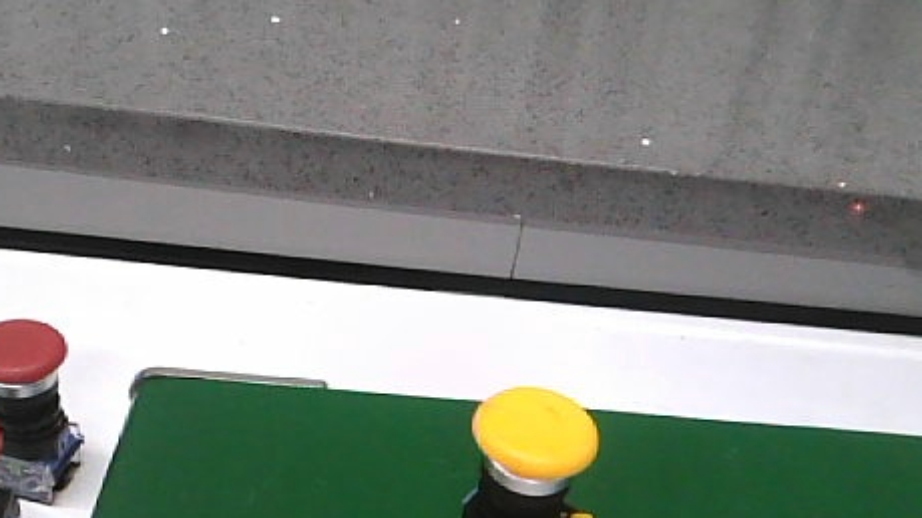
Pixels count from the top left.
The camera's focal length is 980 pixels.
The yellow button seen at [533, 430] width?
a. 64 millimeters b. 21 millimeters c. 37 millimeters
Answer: c. 37 millimeters
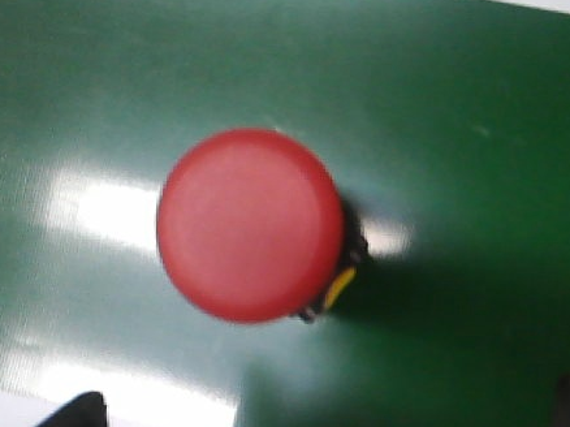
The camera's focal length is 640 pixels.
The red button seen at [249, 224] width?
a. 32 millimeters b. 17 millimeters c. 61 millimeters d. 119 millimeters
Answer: a. 32 millimeters
